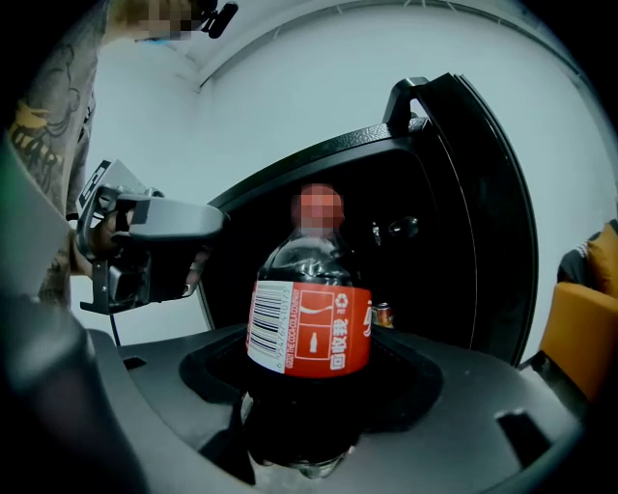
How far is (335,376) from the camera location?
0.049 meters

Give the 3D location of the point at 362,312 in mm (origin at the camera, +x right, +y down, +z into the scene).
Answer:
(24, 30, 62)

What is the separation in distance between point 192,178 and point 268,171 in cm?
92.3

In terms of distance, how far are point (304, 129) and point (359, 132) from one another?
1.787 feet

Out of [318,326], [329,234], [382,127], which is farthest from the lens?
[382,127]

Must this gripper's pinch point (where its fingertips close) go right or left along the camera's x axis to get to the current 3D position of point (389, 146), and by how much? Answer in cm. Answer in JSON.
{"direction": "right", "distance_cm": 8.5}

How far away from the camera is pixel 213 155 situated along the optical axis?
657 millimetres

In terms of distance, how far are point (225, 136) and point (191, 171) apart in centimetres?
31.4

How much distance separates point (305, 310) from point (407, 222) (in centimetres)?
15.9

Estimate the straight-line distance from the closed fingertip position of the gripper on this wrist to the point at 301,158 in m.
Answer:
0.155

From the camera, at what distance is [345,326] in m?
0.056

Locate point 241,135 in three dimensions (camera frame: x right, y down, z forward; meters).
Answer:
(-0.351, -0.581, 0.605)

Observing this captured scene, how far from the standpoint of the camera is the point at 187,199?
0.709 metres

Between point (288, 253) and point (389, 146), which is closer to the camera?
point (288, 253)

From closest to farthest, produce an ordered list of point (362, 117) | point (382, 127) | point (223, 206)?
point (382, 127) → point (223, 206) → point (362, 117)

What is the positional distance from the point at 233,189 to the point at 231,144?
2.345ft

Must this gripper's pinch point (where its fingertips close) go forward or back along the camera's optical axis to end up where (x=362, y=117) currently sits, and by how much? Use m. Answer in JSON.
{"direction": "forward", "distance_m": 0.335}

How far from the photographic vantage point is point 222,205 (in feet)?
0.618

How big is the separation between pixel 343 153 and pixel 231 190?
0.152m

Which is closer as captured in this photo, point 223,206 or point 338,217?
point 338,217

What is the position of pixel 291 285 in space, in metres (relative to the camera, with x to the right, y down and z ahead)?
(-0.008, 0.015, 0.058)

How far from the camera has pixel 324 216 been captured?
89 millimetres

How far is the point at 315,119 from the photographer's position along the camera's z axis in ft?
1.644

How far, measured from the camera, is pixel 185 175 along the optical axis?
2.379ft

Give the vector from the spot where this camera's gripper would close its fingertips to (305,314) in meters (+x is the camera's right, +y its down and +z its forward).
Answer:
(0.005, -0.027, -0.052)

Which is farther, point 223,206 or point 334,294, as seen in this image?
point 223,206

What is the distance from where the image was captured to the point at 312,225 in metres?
0.087
